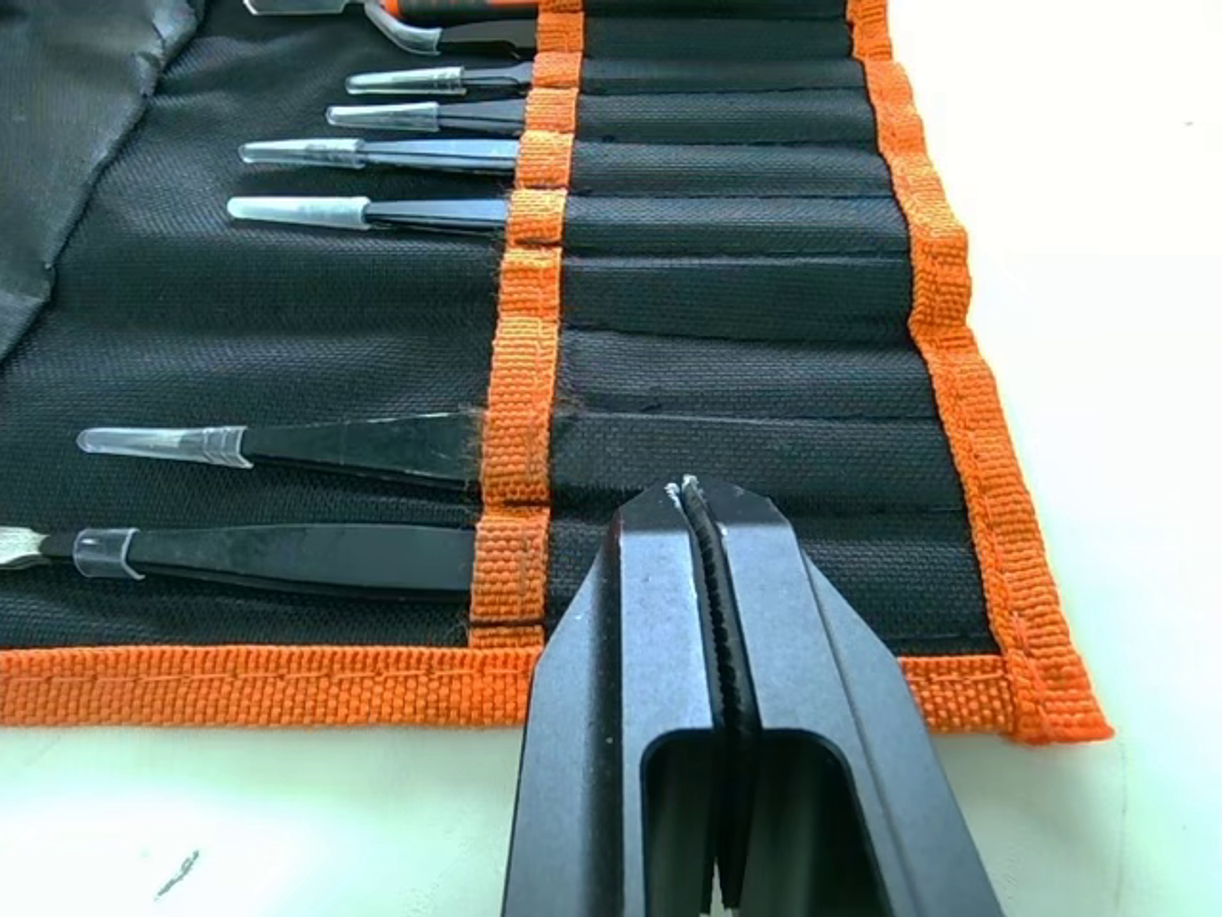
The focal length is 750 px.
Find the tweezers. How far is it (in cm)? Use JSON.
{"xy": [503, 119], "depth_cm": 15.2}
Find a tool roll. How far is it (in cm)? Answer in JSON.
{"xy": [718, 287], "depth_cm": 12.4}
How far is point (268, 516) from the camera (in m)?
0.11
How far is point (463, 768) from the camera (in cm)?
9.6
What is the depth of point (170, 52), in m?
0.17
